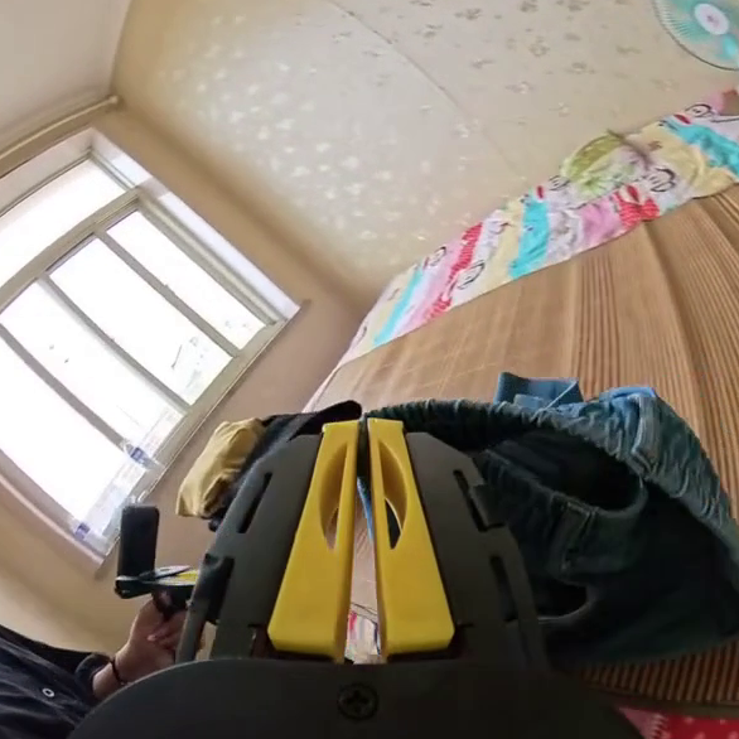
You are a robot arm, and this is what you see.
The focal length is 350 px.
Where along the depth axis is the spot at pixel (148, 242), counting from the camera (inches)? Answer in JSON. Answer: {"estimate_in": 78.9}
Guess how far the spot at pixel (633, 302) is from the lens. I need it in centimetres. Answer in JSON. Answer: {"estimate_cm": 51.6}
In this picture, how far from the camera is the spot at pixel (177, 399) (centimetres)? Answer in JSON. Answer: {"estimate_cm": 183.3}
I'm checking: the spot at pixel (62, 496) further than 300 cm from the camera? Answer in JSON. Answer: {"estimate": false}
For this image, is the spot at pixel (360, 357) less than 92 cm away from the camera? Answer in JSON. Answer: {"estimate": false}
